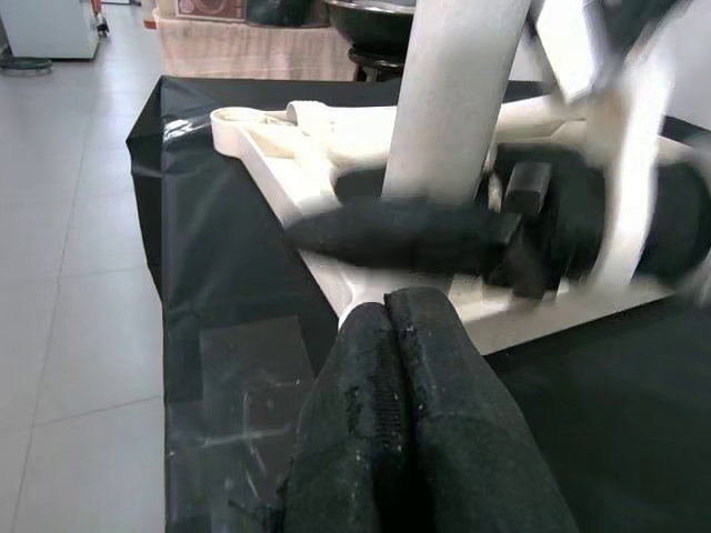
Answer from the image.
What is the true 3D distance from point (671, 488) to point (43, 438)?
1044 mm
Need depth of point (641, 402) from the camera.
240 mm
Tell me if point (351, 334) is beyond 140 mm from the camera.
no
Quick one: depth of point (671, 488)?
202 mm
